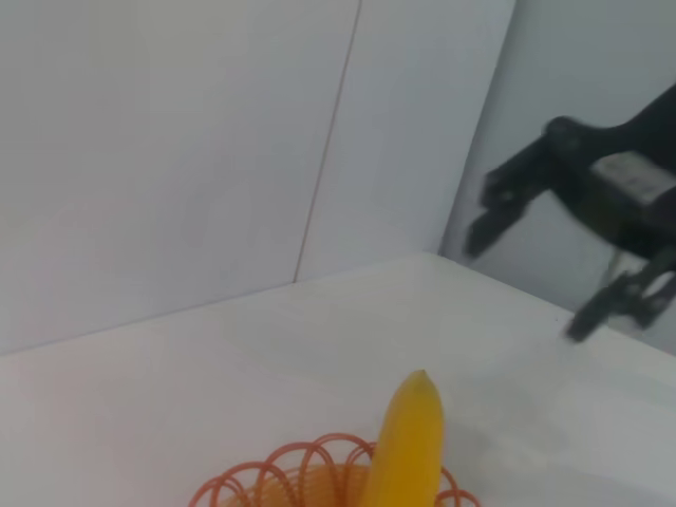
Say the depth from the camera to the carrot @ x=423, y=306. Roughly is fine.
No carrot in view.

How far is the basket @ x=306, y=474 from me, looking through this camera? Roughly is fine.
38 cm.

